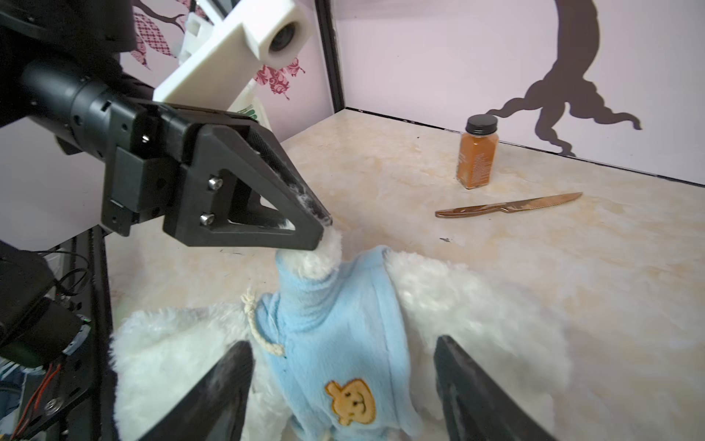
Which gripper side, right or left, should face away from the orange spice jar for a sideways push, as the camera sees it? left
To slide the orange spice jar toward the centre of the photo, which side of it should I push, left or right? right
